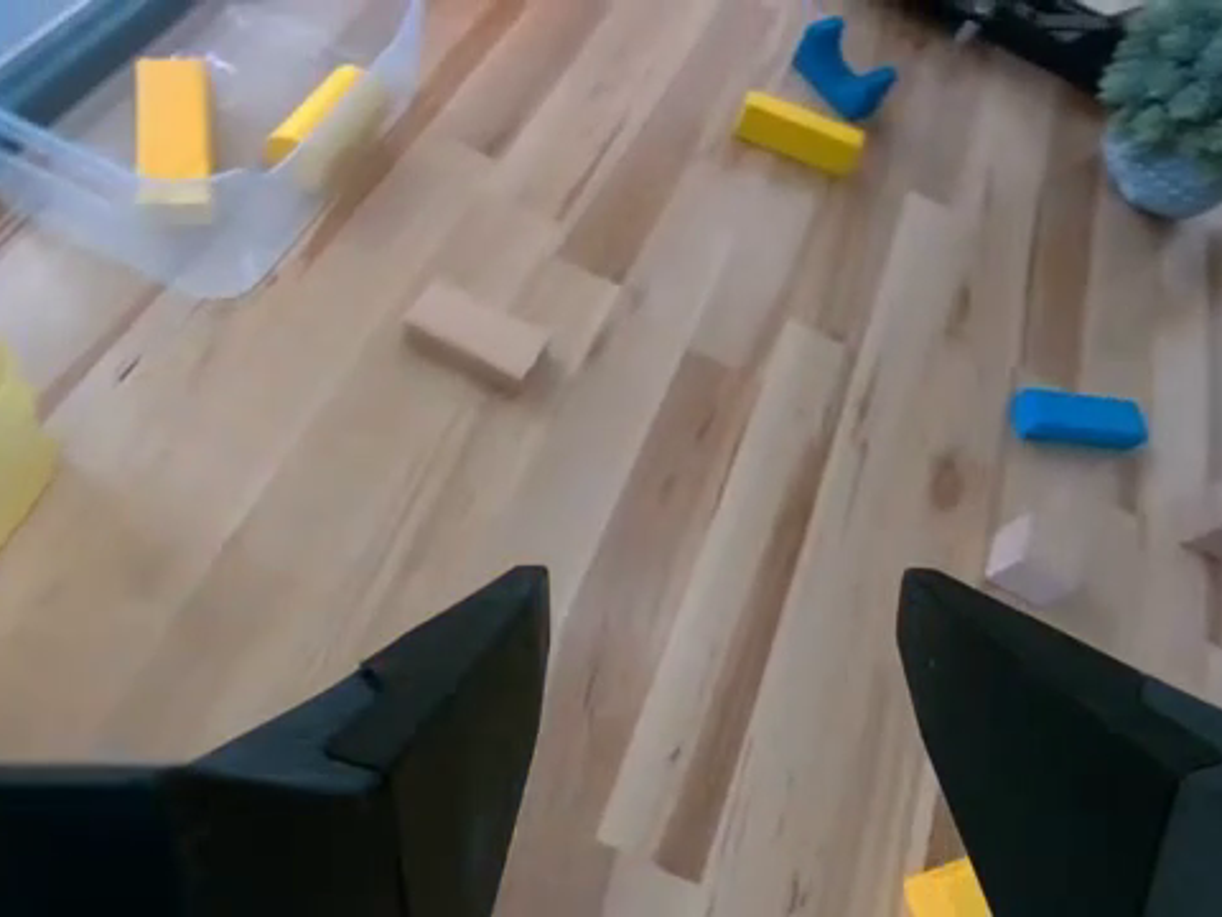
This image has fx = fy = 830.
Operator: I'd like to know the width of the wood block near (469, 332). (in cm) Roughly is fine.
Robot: 3
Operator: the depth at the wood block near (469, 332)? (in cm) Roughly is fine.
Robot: 38
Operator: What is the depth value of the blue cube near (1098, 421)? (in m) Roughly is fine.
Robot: 0.45
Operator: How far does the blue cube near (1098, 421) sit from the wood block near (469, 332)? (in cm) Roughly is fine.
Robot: 34
